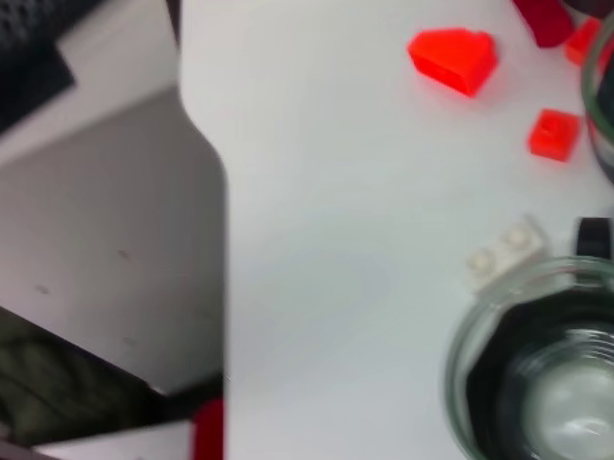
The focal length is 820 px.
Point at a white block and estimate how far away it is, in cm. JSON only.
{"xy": [520, 245], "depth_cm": 31.6}
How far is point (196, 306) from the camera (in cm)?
100.1
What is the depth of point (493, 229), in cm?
32.4
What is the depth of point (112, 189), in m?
0.788
